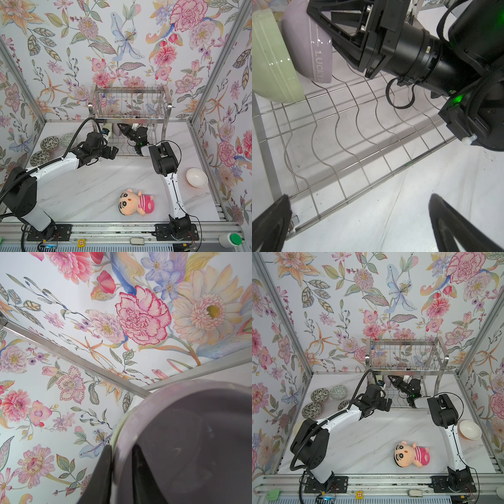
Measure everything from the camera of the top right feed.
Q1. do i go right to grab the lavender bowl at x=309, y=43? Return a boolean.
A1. False

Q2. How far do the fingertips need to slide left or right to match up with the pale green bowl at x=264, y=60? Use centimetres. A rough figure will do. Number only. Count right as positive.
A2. -10

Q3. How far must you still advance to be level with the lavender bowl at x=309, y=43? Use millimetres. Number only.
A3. 139

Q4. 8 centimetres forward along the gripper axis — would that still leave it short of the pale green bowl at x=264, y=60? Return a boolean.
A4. True

